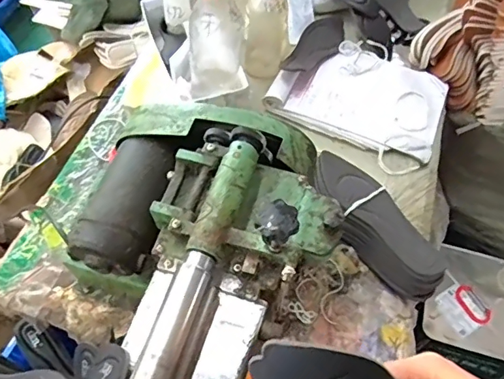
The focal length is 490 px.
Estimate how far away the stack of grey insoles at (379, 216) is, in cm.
73.0
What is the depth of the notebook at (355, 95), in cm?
91.5
